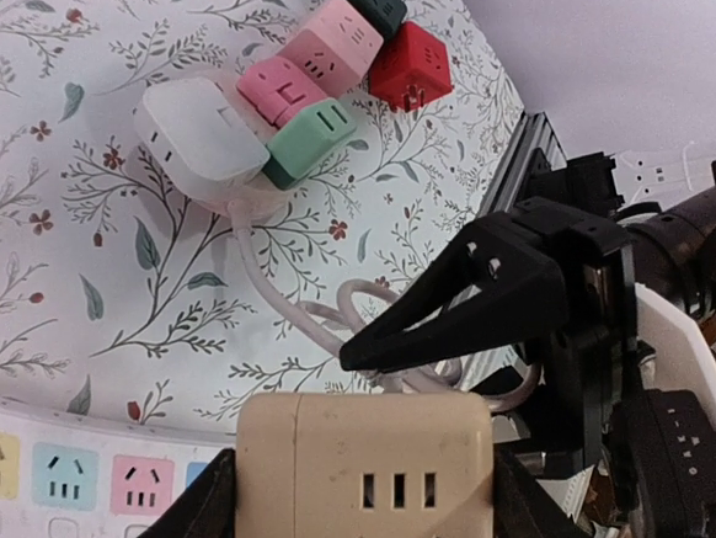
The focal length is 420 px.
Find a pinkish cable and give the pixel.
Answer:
[298, 307]

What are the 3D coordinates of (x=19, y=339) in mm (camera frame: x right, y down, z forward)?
(-181, 39, 172)

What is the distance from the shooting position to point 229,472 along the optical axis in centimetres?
8.2

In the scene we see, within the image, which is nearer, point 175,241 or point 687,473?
point 687,473

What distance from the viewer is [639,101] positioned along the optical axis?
1.946 feet

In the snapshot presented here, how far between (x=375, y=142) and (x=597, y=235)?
0.920 feet

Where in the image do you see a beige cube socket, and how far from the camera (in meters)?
(365, 472), 0.082 meters

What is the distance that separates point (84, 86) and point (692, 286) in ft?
1.108

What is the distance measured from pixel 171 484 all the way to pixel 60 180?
0.180 m

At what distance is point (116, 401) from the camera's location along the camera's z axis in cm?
20.5

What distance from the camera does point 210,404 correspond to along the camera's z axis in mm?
244

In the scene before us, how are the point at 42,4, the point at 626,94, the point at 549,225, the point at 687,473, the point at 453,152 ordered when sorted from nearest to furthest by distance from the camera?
the point at 687,473, the point at 549,225, the point at 42,4, the point at 453,152, the point at 626,94

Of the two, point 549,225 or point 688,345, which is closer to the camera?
point 688,345

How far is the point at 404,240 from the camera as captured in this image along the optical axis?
0.380 metres

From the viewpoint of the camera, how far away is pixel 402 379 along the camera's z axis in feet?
0.521

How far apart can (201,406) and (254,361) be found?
0.048 meters

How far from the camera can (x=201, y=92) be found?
0.636 ft

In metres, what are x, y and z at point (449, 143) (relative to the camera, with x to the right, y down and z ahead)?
(0.104, -0.142, 0.455)

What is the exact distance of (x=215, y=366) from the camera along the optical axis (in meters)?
0.250
